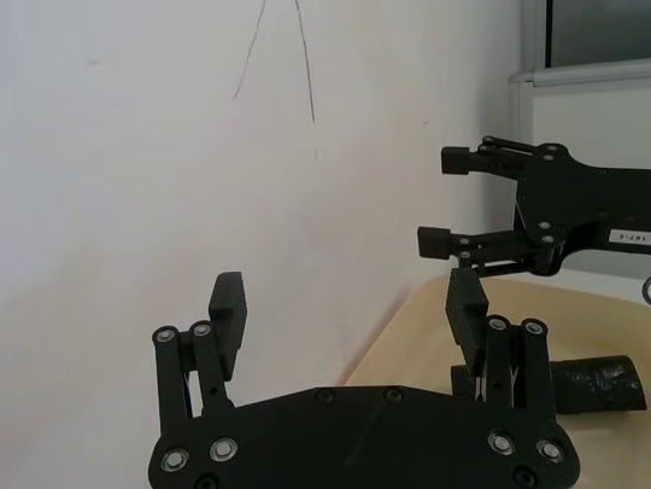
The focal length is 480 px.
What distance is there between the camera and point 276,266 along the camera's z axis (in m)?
0.350

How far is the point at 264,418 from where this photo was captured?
113mm

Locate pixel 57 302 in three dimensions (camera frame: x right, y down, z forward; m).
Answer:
(-0.122, 0.026, 0.217)

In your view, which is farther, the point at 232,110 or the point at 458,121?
the point at 458,121

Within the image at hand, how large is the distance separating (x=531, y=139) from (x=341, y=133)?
435mm

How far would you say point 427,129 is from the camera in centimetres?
54.1

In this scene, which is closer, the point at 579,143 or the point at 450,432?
the point at 450,432

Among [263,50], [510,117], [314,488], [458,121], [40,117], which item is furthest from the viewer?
[510,117]

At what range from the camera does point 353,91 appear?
397 mm

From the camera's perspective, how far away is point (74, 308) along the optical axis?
0.736 feet

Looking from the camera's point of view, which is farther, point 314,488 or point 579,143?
point 579,143

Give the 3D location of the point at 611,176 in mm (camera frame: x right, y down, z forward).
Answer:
(149, -35, 242)

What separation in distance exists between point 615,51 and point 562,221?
809 millimetres

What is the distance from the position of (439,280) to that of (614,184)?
0.312m

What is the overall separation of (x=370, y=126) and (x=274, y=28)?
0.153 m

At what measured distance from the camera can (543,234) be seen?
0.230 meters

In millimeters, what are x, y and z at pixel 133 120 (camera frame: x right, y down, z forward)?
(-93, -60, 231)

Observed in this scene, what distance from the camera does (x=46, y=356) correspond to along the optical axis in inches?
8.45

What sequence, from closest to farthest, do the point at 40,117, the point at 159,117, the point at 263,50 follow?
1. the point at 40,117
2. the point at 159,117
3. the point at 263,50

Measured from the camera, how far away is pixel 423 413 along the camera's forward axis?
0.361 feet

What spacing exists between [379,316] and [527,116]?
1.333ft

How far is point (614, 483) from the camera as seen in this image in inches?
13.83

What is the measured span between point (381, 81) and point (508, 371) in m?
0.352
